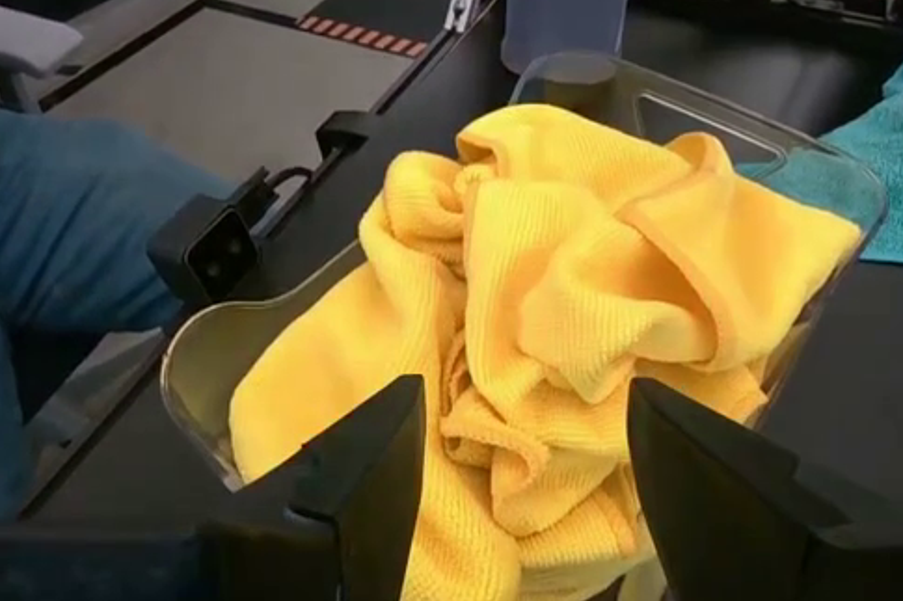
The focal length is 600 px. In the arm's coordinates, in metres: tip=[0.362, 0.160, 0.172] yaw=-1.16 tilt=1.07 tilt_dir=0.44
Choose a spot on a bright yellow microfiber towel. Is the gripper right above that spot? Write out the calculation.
Bright yellow microfiber towel: at (587, 263)
Going straight down, the gripper lands at: (525, 560)
Offset right in the image: about 0.021 m
Offset up in the image: about 0.068 m
Image right, in the arm's axes = (cos(yaw), sin(yaw)) = (cos(-1.16), sin(-1.16)) = (0.399, -0.917)
Image up, in the arm's axes = (-sin(yaw), cos(yaw)) = (0.917, 0.399)
Move = offset right * image right + offset up * image up = 0.021 * (0.399, -0.917) + 0.068 * (0.917, 0.399) = (0.071, 0.008) m
Target = tip + move = (0.362, 0.160) + (0.071, 0.008) = (0.433, 0.168) m
Distance to move = sqrt(0.071^2 + 0.008^2) = 0.071 m
Lined up (within 0.02 m)? 0.071 >= 0.02, so no
